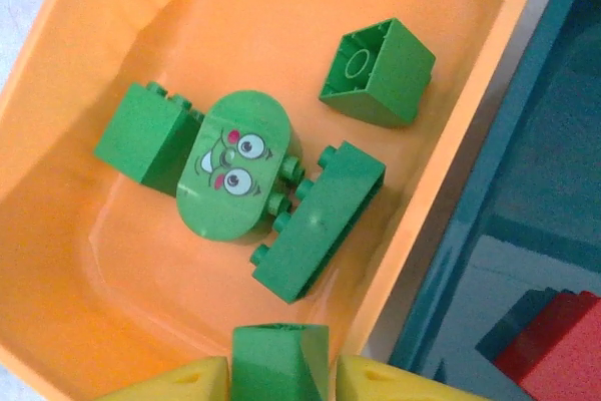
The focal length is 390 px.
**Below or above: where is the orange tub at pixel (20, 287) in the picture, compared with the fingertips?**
above

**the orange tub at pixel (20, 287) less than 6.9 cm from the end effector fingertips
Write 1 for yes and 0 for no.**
0

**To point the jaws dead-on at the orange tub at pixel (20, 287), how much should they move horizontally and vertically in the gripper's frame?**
left 11.1 cm and down 2.4 cm

